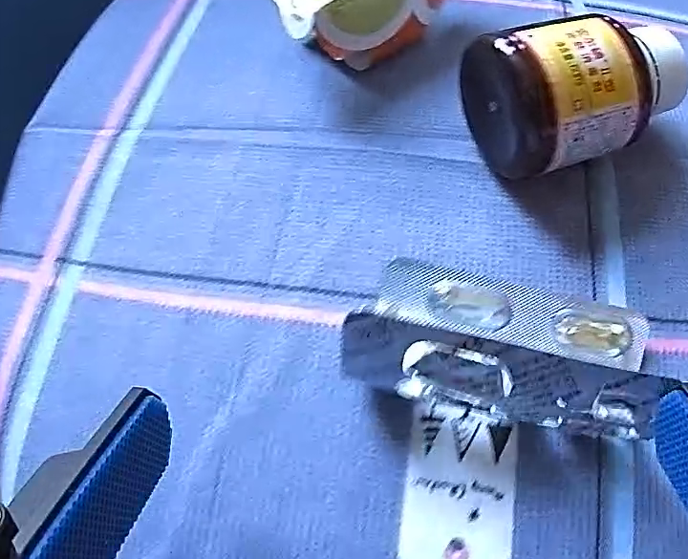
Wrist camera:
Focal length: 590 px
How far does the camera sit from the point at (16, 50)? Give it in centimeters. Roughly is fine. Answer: 38 centimeters
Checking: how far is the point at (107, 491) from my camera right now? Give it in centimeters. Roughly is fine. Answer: 9 centimeters
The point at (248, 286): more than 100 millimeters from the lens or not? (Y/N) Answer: Y
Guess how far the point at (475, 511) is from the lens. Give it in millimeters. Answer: 130 millimeters
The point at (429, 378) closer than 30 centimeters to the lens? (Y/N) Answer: Y
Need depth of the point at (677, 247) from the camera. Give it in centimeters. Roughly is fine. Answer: 16 centimeters
